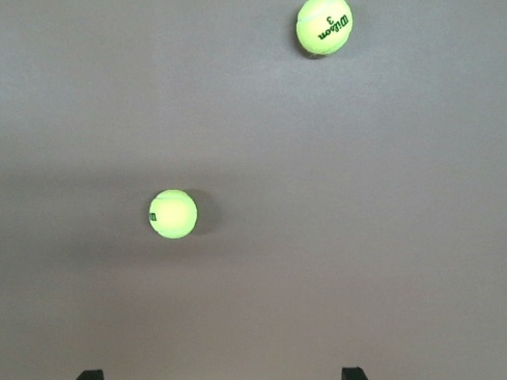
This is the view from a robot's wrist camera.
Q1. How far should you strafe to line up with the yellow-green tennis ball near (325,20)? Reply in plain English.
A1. I'd say 4.0 inches to the right.

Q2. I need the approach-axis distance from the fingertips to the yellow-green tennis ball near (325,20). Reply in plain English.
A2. 13.4 inches more.

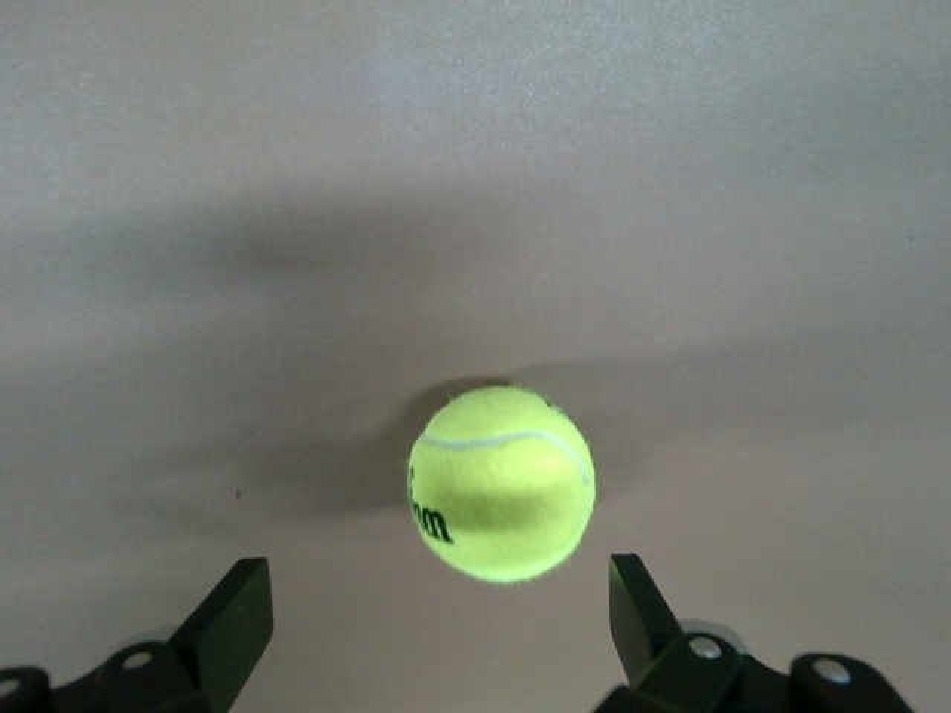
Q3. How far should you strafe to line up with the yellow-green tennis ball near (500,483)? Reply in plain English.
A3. I'd say 0.7 inches to the right.

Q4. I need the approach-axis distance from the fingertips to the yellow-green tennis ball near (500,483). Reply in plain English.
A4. 0.6 inches more.

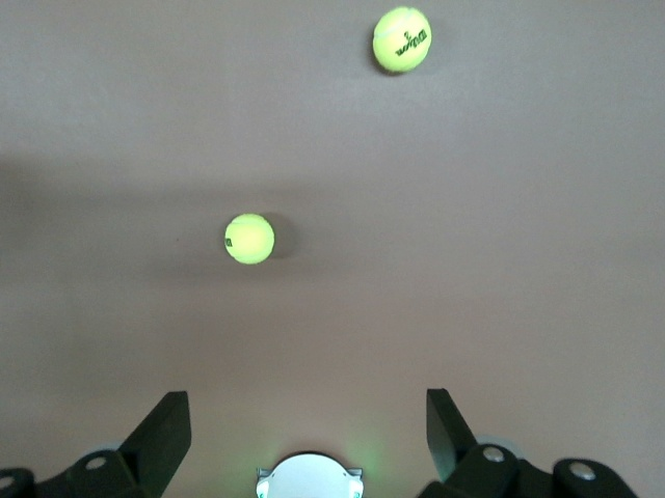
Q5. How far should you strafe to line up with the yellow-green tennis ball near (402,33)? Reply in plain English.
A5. I'd say 3.6 inches to the right.

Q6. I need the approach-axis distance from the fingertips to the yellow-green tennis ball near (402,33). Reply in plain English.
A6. 12.6 inches more.

